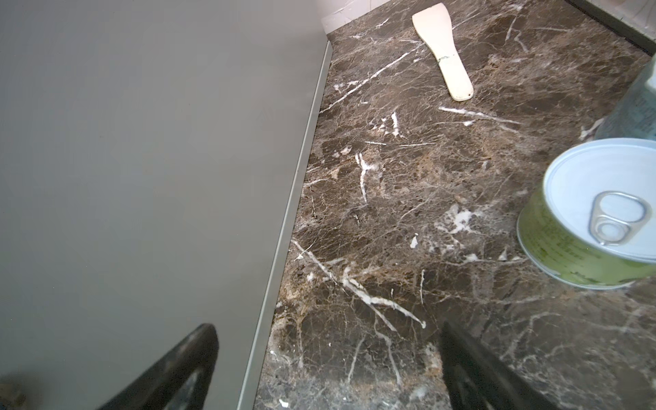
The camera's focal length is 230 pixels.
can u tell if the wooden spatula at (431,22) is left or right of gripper Right
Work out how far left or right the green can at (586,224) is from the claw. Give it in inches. Right by 6.0 inches
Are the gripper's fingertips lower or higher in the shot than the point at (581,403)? Higher
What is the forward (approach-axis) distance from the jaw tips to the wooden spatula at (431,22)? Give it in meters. 0.379 meters
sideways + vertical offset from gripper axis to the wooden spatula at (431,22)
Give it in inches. Right by 6.6 inches, up by 6.4 inches
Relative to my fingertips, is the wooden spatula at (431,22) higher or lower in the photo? Higher
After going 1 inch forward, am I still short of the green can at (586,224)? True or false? True
